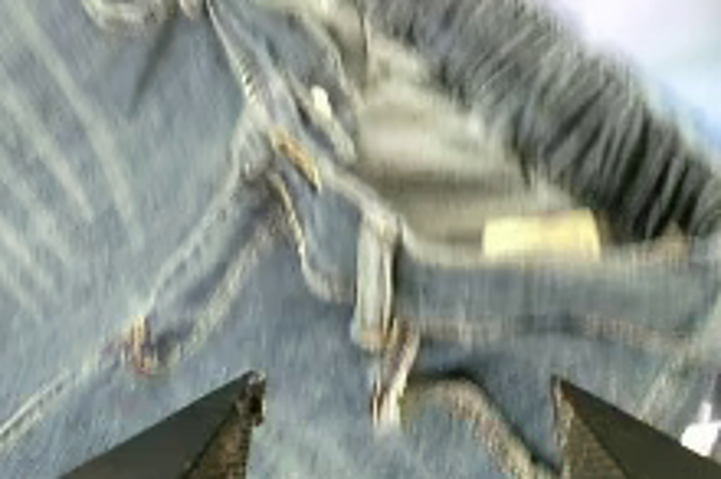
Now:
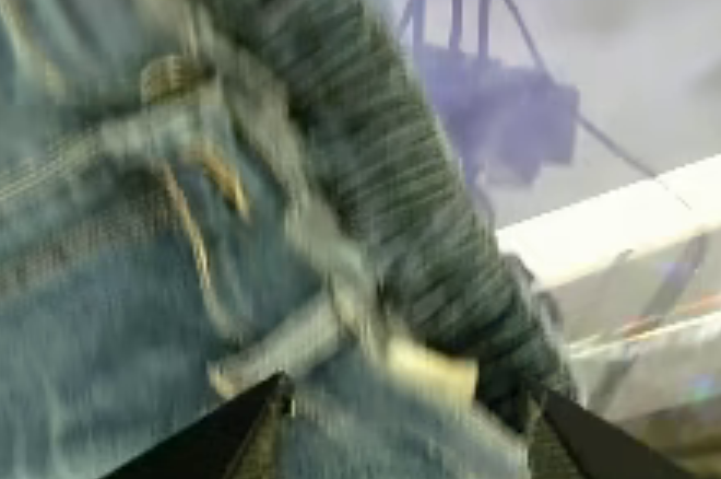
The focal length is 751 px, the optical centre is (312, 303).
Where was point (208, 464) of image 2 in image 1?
on the gripper
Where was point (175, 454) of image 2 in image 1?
on the gripper
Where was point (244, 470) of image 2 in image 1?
on the gripper
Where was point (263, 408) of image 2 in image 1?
on the gripper
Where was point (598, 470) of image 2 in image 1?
on the gripper
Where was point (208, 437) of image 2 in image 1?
on the gripper
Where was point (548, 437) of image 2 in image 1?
on the gripper
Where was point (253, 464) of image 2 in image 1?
on the gripper
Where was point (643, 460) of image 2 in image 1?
on the gripper
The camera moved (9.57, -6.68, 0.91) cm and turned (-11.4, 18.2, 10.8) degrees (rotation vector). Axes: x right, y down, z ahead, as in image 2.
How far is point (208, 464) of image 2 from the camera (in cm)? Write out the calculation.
Same point in image 1: it moves with the camera, so can't triangulate
Estimated depth ≈ 12.0 cm
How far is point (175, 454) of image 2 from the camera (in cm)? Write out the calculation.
Same point in image 1: it moves with the camera, so can't triangulate
Estimated depth ≈ 12.3 cm
